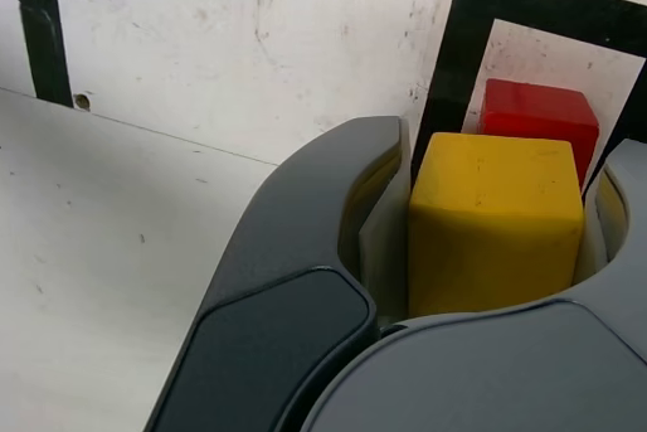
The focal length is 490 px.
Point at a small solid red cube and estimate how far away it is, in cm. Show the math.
Location: (516, 108)
Edge pixels: (486, 89), (595, 147)
Size in the image = √((595 − 486)² + (147 − 89)²) = 123 px
Real size ≈ 4.7 cm
Distance from the camera = focal length × real size ÷ size in the image = 490 × 4.7 ÷ 123 = 18.7 cm
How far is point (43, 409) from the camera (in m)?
0.379
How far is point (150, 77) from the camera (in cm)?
23.0
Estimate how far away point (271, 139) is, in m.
0.235
